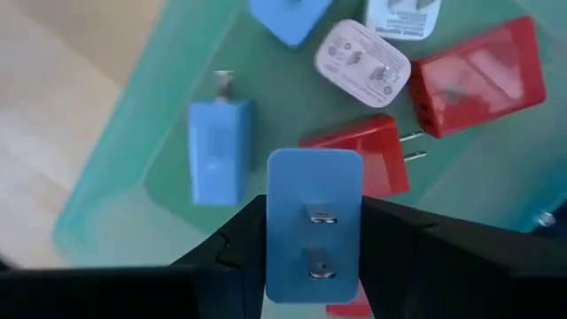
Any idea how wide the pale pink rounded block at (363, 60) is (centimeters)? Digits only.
2.8
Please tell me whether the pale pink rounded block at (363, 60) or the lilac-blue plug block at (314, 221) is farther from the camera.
pale pink rounded block
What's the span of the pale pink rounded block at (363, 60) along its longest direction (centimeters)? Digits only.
4.4
